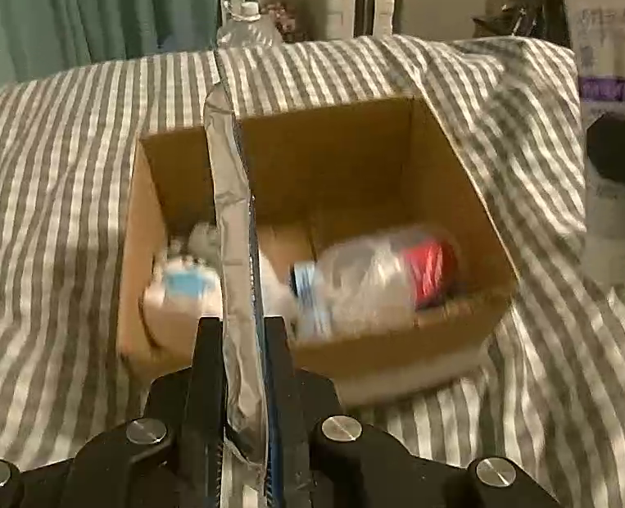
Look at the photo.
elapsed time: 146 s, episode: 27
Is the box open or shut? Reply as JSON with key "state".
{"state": "open"}
Estimate the distance from the camera to pixel (61, 222). Use inches. Just the number.
16.0
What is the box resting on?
A striped or checked cloth
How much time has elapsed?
146 seconds
Looking at this photo, is the open cardboard box at (453, 170) or pixel (151, 478) farther from where the picture was taken?
open cardboard box at (453, 170)
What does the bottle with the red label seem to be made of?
It seems to be made of clear plastic.
